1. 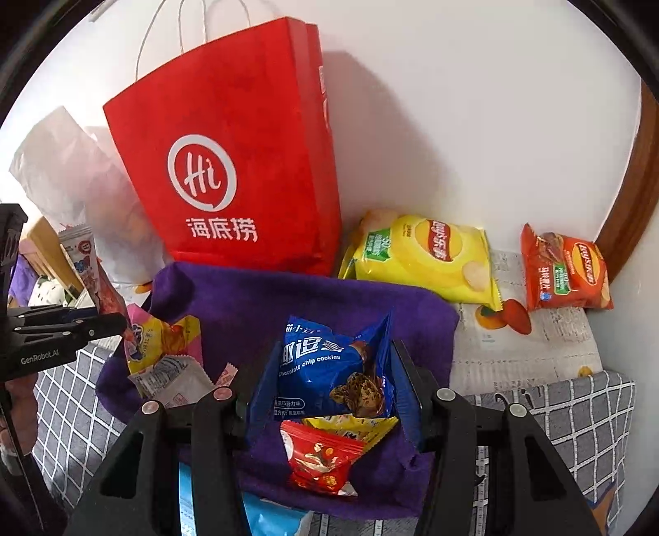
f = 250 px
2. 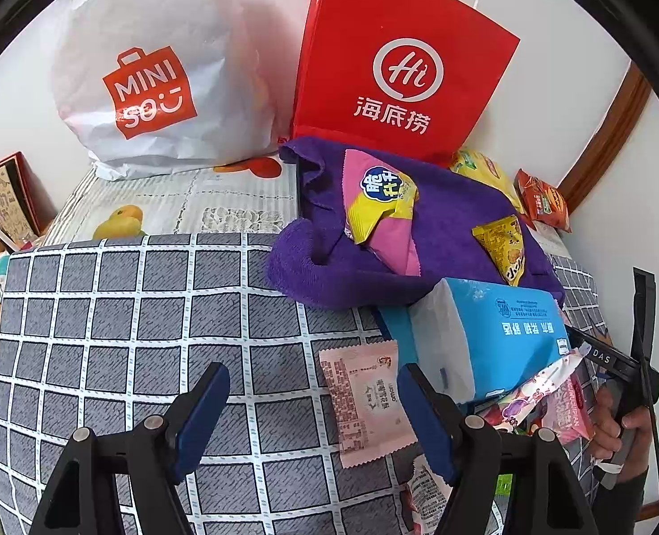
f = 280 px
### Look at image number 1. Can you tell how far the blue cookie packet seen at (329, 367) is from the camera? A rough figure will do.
10 cm.

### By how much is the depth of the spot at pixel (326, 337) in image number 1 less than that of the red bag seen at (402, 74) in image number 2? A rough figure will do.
14 cm.

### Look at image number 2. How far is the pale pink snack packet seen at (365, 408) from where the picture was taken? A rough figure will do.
15 cm.

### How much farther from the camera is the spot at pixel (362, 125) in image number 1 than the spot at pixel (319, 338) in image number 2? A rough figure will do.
5 cm.

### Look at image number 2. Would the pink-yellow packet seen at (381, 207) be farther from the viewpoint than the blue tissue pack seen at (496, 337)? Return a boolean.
True

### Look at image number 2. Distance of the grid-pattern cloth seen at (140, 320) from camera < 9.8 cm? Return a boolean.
False

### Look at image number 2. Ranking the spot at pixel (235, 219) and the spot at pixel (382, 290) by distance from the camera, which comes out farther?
The spot at pixel (235, 219).

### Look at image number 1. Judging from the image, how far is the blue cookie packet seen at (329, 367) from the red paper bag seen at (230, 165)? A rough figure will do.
18 cm.

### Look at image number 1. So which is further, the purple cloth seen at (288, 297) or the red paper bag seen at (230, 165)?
The purple cloth.

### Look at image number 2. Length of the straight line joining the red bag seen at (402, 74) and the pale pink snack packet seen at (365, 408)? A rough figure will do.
33 cm.

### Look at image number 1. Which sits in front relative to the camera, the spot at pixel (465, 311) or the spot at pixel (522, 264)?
The spot at pixel (465, 311).

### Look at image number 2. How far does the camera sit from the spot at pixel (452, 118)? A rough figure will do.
29 cm.

